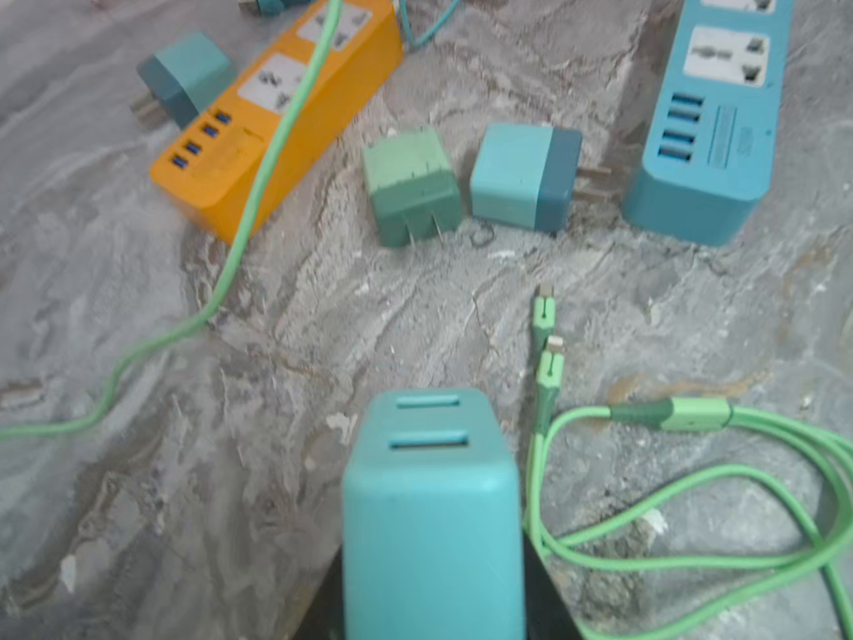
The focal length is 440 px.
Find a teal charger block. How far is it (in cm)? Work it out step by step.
Location: (430, 481)
Opposite edges: (343, 538), (520, 532)
Span in pixels = sqrt((520 - 343)^2 + (538 - 532)^2) = 177 px
Real span ≈ 2.4 cm
Distance from the camera = focal length * real span / span in pixels = 440 * 2.4 / 177 = 6.0 cm
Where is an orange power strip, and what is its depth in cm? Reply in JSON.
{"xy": [204, 169], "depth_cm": 20.7}
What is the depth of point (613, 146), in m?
0.23
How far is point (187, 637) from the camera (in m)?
0.16
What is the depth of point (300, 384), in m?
0.19
